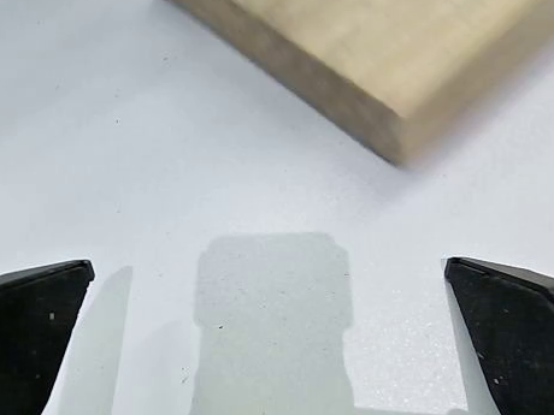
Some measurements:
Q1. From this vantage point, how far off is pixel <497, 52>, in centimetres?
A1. About 11.3 cm from the camera.

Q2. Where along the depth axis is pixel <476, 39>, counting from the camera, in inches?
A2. It's roughly 4.2 in from the lens.

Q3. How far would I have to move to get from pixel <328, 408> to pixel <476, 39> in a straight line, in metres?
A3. Somewhere around 0.108 m.

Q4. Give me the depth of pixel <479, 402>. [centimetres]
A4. Pixel <479, 402> sits about 8.8 cm away.

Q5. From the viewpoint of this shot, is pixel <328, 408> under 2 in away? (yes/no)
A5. No.

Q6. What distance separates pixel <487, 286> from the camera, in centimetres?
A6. About 8.7 cm.

